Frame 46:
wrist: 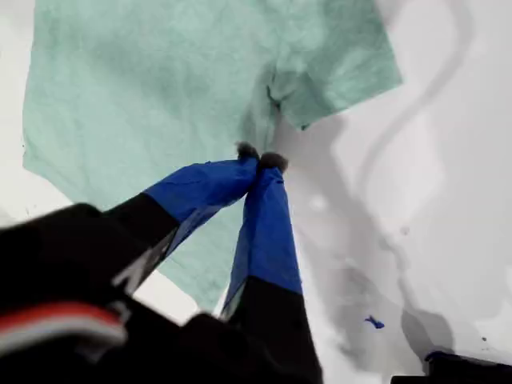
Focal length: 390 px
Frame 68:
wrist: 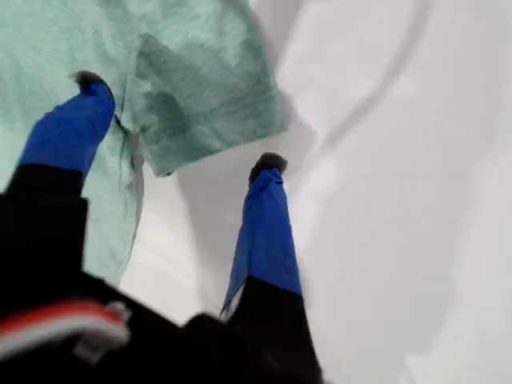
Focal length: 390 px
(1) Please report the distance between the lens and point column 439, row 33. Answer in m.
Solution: The depth is 0.191 m.
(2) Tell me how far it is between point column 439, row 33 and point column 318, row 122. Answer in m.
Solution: They're about 0.071 m apart.
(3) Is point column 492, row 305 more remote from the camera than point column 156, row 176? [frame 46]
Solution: no
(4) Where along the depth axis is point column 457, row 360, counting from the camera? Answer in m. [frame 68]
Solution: Maybe 0.260 m.
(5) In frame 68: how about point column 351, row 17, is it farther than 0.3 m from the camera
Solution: no
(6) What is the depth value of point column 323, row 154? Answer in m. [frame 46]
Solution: I'd estimate 0.293 m.
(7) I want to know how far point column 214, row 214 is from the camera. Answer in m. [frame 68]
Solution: It's 0.258 m away.
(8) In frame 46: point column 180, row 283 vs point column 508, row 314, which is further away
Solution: That's point column 180, row 283.
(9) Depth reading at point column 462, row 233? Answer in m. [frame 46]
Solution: The camera is 0.271 m from point column 462, row 233.
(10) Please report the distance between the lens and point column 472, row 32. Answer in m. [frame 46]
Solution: Depth: 0.241 m.
